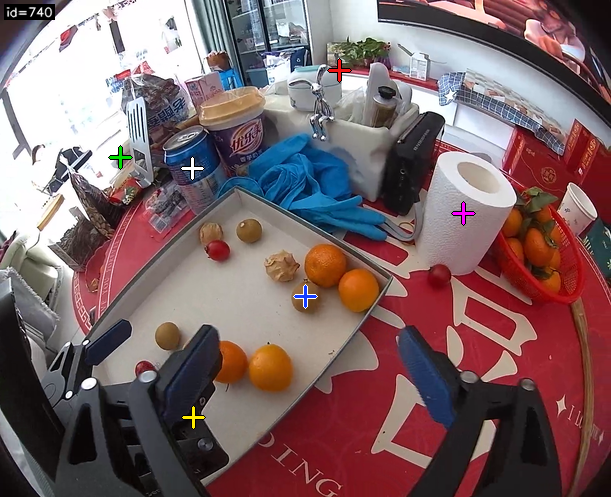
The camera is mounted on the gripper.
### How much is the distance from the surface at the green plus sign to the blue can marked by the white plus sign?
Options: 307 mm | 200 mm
307 mm

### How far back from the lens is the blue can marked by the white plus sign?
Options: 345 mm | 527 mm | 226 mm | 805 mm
226 mm

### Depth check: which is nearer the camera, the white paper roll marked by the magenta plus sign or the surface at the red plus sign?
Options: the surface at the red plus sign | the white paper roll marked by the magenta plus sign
the white paper roll marked by the magenta plus sign

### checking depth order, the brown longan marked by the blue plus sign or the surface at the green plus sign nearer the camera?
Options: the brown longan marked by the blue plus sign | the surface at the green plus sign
the brown longan marked by the blue plus sign

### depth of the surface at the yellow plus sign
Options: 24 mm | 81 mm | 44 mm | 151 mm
81 mm

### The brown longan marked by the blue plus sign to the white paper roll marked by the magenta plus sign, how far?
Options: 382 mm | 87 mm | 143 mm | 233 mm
143 mm

